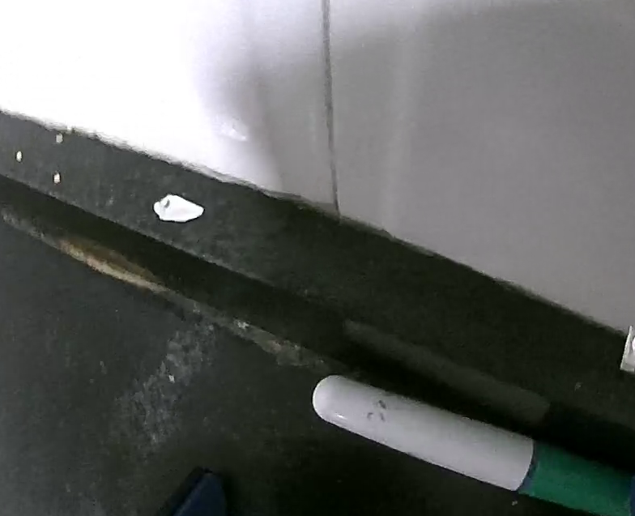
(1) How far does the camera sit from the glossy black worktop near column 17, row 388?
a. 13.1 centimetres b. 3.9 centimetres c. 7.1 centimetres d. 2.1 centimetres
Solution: a.
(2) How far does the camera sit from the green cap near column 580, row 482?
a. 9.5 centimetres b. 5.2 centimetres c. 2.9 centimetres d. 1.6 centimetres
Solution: a.
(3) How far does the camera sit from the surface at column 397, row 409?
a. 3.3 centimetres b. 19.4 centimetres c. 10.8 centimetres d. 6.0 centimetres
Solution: c.
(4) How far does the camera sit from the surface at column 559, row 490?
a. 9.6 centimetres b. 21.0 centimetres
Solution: a.
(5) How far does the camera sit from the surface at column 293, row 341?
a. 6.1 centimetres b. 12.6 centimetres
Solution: b.
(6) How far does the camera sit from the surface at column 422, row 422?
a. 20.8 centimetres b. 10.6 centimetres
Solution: b.
